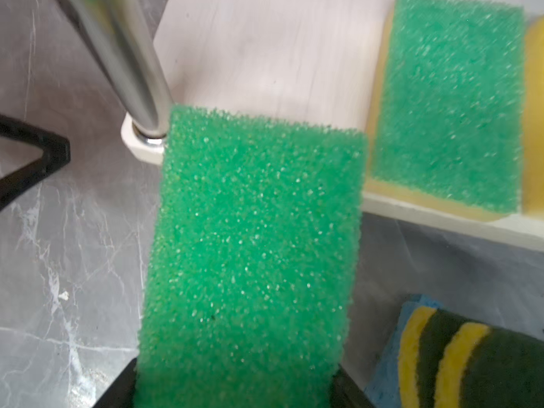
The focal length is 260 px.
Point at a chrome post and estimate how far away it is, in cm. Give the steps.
Position in the image: (123, 57)
Opposite edges: (102, 71), (152, 40)
Size in pixels = √((152 - 102)² + (71 - 40)²) = 59 px
Physical size ≈ 2.5 cm
Distance = focal length × physical size / size in pixels = 260 × 2.5 / 59 = 11.0 cm
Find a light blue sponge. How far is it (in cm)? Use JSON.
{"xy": [387, 382], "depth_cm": 16.0}
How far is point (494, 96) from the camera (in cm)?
13.3
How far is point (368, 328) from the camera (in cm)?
18.7
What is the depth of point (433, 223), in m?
0.15
